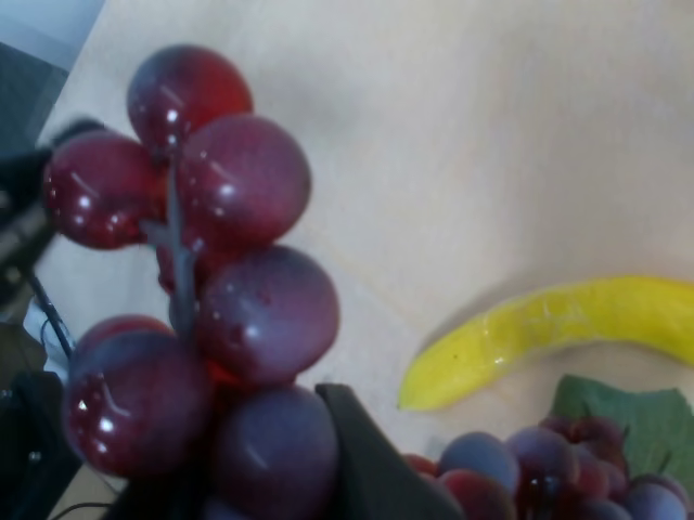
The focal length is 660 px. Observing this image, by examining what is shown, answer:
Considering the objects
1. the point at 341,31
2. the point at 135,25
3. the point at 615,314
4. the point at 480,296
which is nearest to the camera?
the point at 615,314

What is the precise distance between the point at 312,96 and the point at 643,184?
0.240 metres

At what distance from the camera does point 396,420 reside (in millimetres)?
393

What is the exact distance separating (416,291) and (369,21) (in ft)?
0.608

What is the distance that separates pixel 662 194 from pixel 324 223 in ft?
0.700

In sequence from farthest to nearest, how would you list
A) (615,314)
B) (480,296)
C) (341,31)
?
1. (341,31)
2. (480,296)
3. (615,314)

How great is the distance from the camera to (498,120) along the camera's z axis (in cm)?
36.9

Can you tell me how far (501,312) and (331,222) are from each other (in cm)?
15.7

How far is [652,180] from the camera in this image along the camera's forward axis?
0.312 m

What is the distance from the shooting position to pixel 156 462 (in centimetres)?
9.1

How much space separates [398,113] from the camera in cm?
41.6

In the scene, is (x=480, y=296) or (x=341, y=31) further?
(x=341, y=31)

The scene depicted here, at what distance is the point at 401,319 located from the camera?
39.8 centimetres

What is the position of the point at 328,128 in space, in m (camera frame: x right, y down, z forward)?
(-0.017, -0.100, 0.455)

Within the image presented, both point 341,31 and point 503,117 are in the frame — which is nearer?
point 503,117

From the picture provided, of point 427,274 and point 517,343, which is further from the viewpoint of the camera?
point 427,274

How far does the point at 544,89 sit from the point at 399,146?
0.314ft

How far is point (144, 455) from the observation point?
9.0 centimetres

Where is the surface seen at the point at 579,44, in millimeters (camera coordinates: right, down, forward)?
(116, -117, 343)

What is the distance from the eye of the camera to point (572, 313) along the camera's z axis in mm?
301

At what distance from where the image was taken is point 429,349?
356mm

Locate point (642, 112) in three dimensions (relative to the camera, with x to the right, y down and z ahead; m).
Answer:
(0.137, -0.077, 0.319)

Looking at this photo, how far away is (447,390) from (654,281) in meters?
0.114
